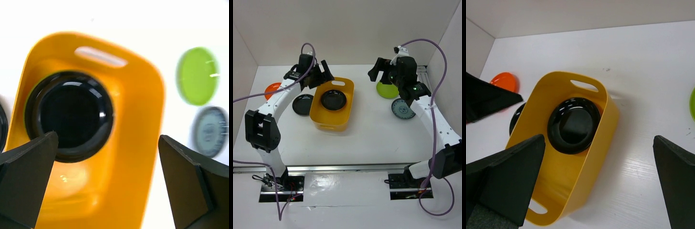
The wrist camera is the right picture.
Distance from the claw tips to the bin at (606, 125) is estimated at 9.9 in.
